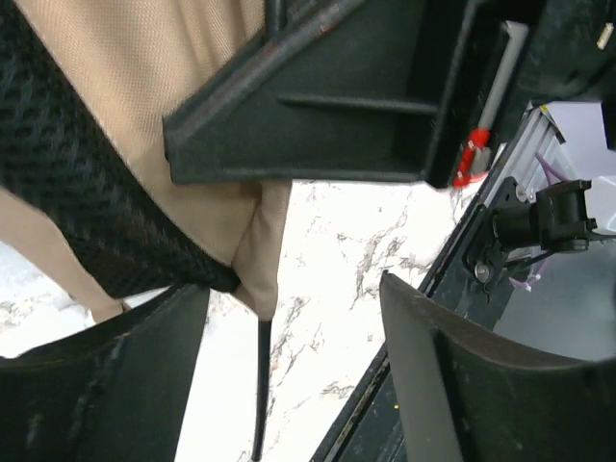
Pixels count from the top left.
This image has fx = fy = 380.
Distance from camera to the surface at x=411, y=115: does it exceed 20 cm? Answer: no
